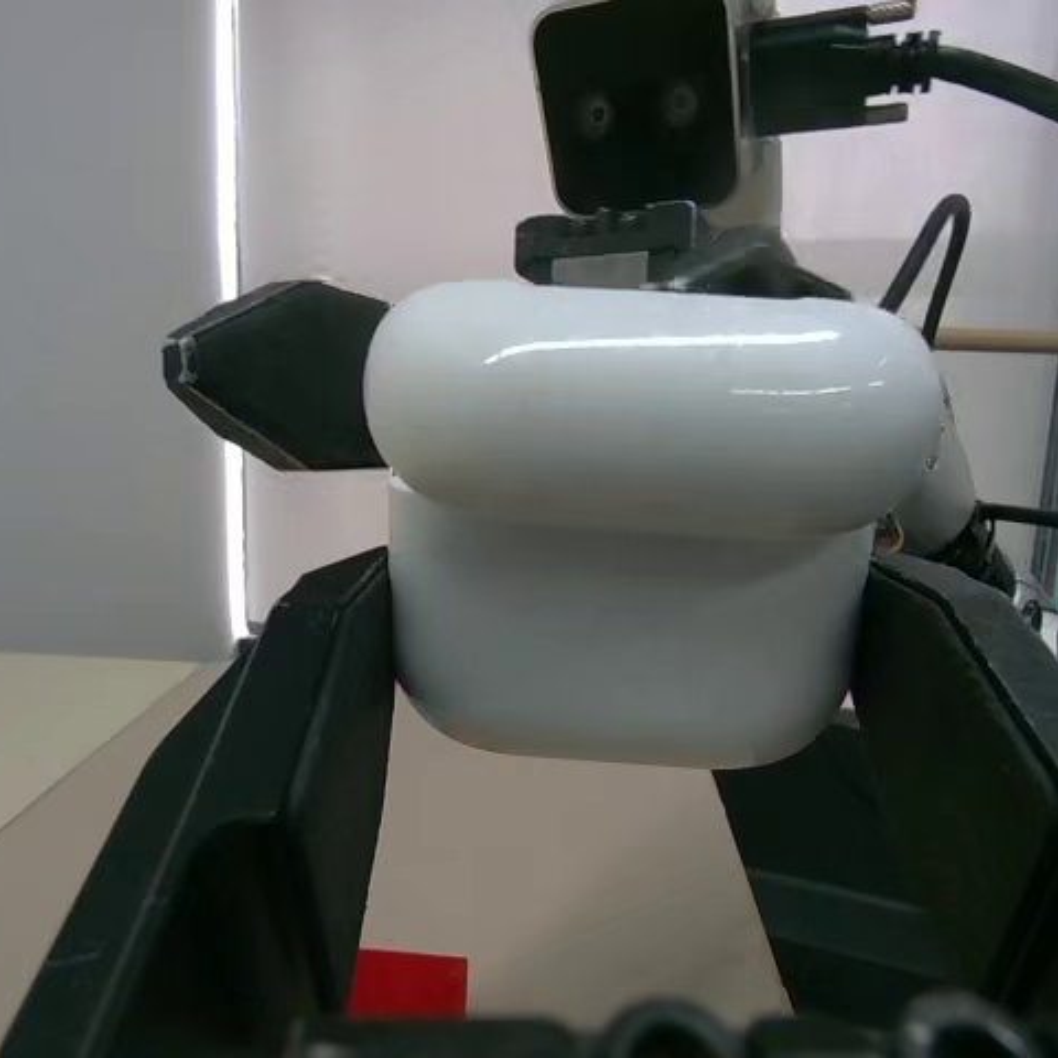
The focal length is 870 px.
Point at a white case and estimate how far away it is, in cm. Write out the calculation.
Pixel: (644, 543)
Edge pixels: (390, 514), (872, 539)
Span in pixels = sqrt((872 - 390)^2 + (539 - 514)^2) = 483 px
True span ≈ 4.9 cm
Distance = focal length * true span / span in pixels = 870 * 4.9 / 483 = 8.8 cm
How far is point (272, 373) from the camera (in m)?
0.123
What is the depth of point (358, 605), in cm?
8.7
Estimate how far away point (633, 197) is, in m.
0.182
